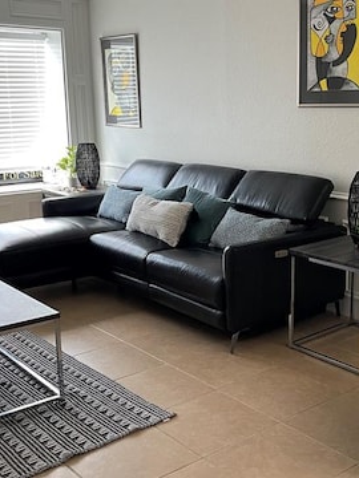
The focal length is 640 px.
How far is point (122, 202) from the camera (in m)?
4.953
